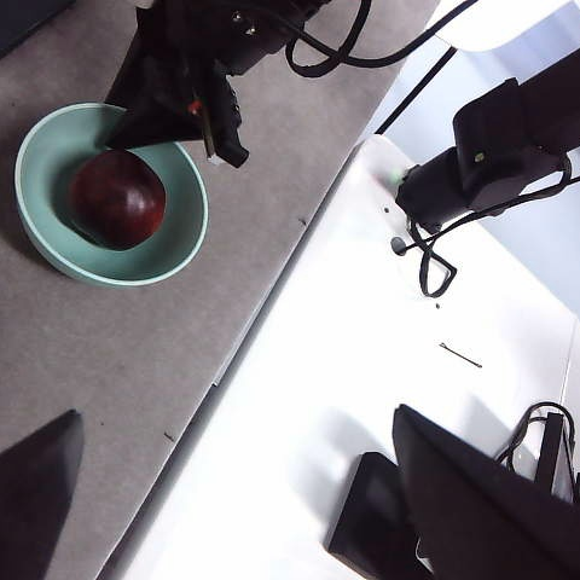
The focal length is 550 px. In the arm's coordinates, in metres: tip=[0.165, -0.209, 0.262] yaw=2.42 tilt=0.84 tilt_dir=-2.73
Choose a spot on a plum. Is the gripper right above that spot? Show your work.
Plum: pixel (117, 198)
Spot straight below the gripper: (65, 480)
Gap right in the picture ≈ 0.003 m
Gap up in the picture ≈ 0.159 m
Picture right, in the arm's axes = (cos(yaw), sin(yaw)) = (cos(2.42), sin(2.42)) = (-0.751, 0.661)
Picture up, in the arm's axes = (-sin(yaw), cos(yaw)) = (-0.661, -0.751)
Move = gap right × picture right + gap up × picture up = 0.003 × (-0.751, 0.661) + 0.159 × (-0.661, -0.751) = (-0.107, -0.117) m
Goal = tip + move = (0.165, -0.209) + (-0.107, -0.117) = (0.058, -0.326) m
Length of the move = √((-0.107)² + (-0.117)²) = 0.159 m
Lined up (within 0.02 m)? 0.159 ≥ 0.02, so no
